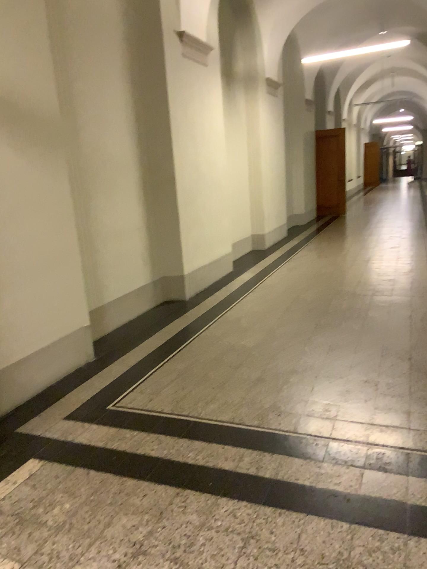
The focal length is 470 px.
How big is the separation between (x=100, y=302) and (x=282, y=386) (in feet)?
7.02

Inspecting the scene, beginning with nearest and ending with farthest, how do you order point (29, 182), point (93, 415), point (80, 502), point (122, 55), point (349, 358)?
1. point (80, 502)
2. point (93, 415)
3. point (29, 182)
4. point (349, 358)
5. point (122, 55)

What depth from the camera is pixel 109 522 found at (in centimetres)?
208

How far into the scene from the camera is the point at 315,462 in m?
2.40

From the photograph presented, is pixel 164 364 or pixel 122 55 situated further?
pixel 122 55

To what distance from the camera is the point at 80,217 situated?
14.0 feet

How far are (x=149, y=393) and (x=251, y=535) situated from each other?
4.91 ft

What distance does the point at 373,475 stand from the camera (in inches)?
89.3

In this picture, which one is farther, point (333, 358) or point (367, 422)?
point (333, 358)

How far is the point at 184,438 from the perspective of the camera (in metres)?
2.72

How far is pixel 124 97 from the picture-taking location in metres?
4.88

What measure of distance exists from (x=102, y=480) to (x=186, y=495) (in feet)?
1.52

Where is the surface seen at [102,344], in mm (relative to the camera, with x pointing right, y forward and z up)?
(-1026, 4336, -565)

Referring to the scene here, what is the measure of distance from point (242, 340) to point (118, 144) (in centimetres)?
235

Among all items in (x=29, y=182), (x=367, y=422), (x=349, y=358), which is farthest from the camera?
(x=349, y=358)

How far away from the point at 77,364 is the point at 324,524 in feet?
8.17

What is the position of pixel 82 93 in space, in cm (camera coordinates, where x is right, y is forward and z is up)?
(-118, 424, 170)

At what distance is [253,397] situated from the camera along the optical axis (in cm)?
312

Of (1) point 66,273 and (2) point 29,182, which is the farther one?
(1) point 66,273

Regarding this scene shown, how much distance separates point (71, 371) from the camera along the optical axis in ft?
12.4

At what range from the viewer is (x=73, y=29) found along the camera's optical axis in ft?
13.5

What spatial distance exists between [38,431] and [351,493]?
1.85 m

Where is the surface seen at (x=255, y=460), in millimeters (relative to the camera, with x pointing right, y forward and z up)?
(214, 2451, -918)
